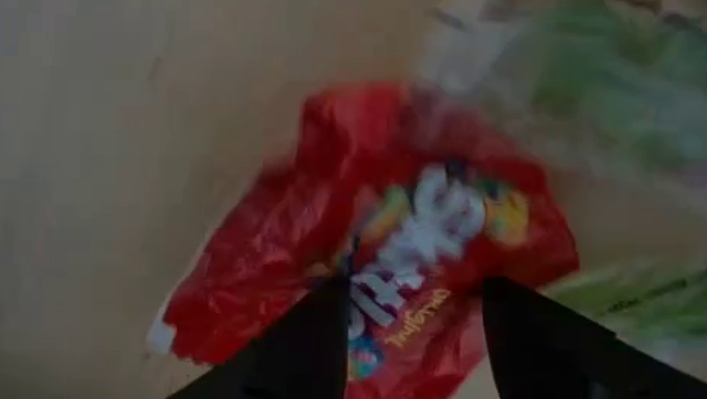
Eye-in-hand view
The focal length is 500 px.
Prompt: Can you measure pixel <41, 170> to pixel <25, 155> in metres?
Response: ~0.004 meters.

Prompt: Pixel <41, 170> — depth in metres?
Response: ~0.099 meters.

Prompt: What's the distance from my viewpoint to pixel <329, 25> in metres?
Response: ~0.090 meters.

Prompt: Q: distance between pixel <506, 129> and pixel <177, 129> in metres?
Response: ~0.064 meters.

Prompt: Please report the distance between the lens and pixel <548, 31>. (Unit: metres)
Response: ~0.091 meters.

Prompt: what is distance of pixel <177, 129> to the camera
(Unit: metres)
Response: ~0.096 meters.

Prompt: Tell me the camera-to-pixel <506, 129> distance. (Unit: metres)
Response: ~0.097 meters.

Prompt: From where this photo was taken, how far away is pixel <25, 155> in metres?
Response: ~0.097 meters.

